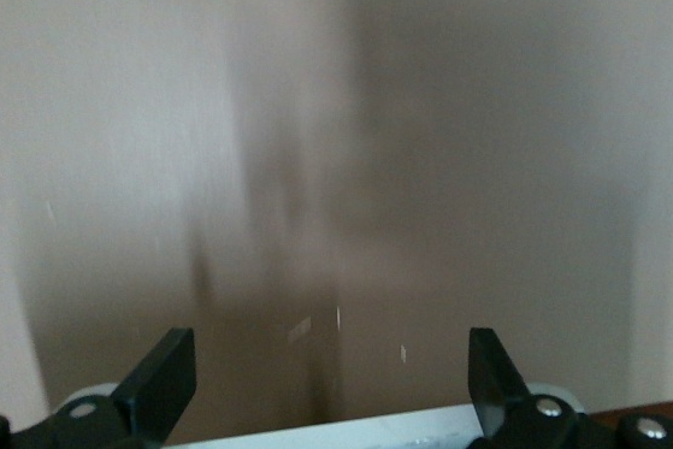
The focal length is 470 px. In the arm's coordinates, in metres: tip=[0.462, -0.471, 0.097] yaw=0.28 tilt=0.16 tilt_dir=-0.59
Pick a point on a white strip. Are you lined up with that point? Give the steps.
White strip: pixel (334, 431)
Where the gripper would land: (324, 237)
Error right in the picture ≈ -0.001 m
Error up in the picture ≈ -0.016 m
Picture right, in the arm's axes = (cos(yaw), sin(yaw)) = (cos(0.28), sin(0.28)) = (0.961, 0.276)
Picture up, in the arm's axes = (-sin(yaw), cos(yaw)) = (-0.276, 0.961)
Move = error right × picture right + error up × picture up = -0.001 × (0.961, 0.276) + (-0.016) × (-0.276, 0.961) = (0.003, -0.016) m
Target = tip + move = (0.462, -0.471) + (0.003, -0.016) = (0.465, -0.487) m
Length of the move = √(0.003² + (-0.016)²) = 0.016 m
Lined up (within 0.02 m)? 0.016 < 0.02, so yes
